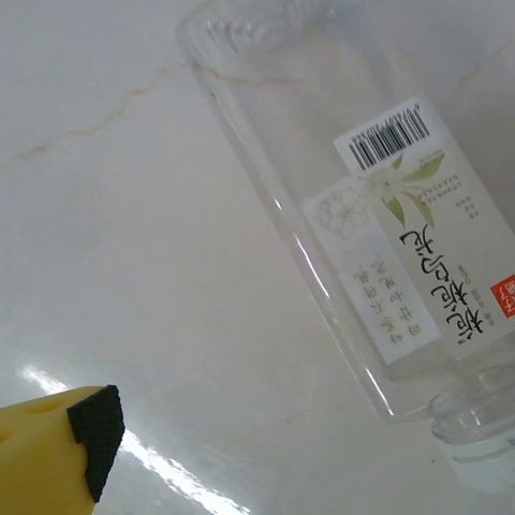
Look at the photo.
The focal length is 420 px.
**After a 0.083m push forward along its pointing axis, is the end effector still shy of the bottle at pixel (432, 299)?
[A] No [B] Yes**
[A] No

**Across and up/down, how far is the bottle at pixel (432, 299) from where the TCP is pointing?
[A] 0.035m to the right, 0.001m up [B] 0.035m to the left, 0.001m up**
[A] 0.035m to the right, 0.001m up

